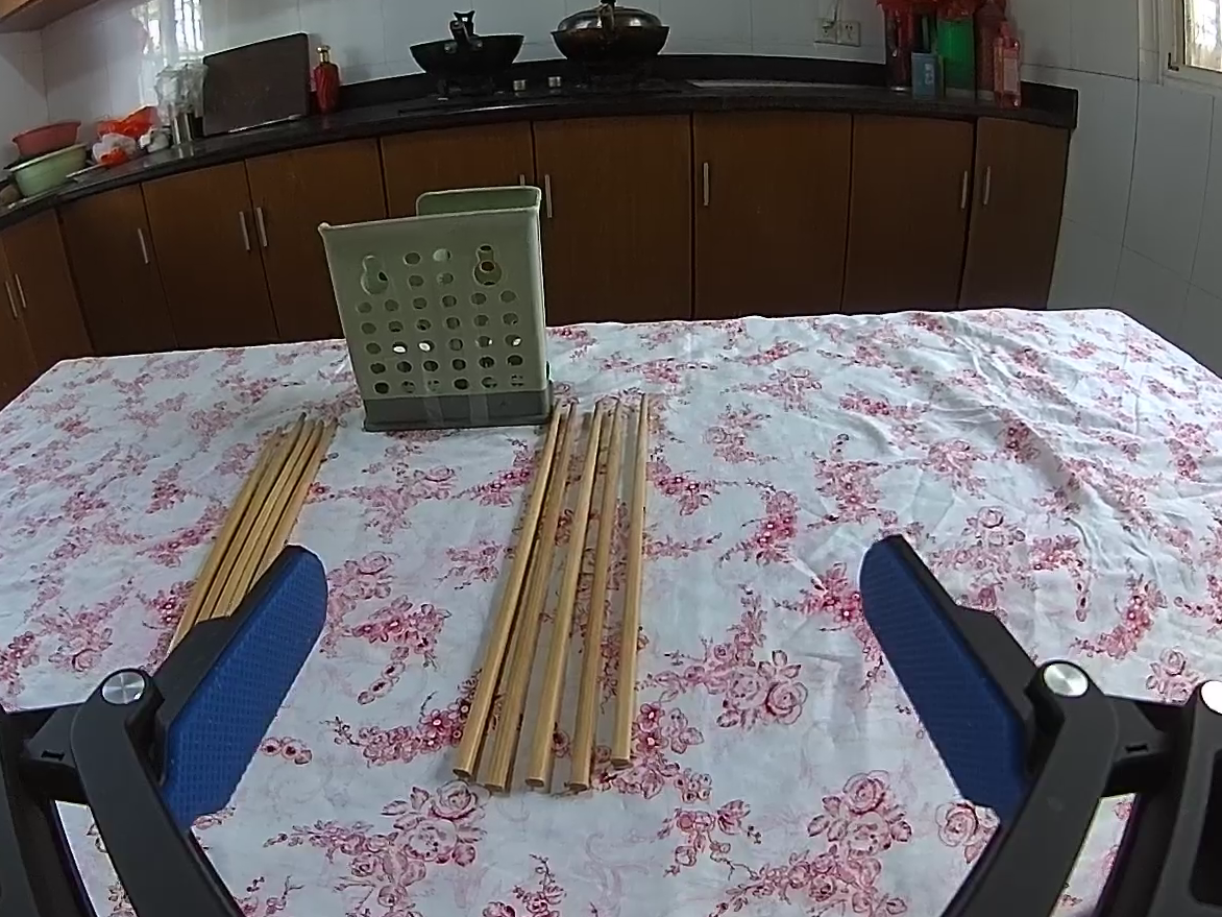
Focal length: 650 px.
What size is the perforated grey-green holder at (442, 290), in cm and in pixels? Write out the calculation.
True size ≈ 15.2 cm
Edges: (429, 192), (441, 426)
Apparent size = √((441 - 429)² + (426 - 192)²) = 234 px
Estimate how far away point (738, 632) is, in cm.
25.1
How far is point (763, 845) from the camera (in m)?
0.164
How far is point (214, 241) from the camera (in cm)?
149.3
